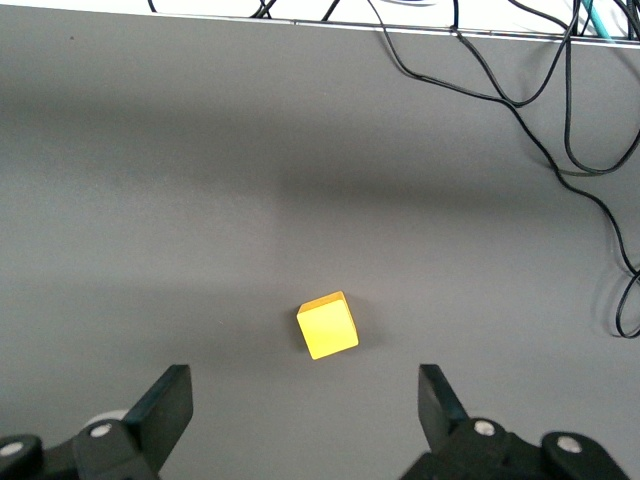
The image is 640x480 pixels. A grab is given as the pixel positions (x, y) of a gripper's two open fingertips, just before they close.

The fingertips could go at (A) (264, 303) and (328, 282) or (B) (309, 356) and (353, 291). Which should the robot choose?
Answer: B

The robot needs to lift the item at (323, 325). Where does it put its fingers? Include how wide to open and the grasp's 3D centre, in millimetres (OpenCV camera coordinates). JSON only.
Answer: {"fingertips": [[296, 332], [360, 310]], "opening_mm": 73, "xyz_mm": [6, 87, 420]}

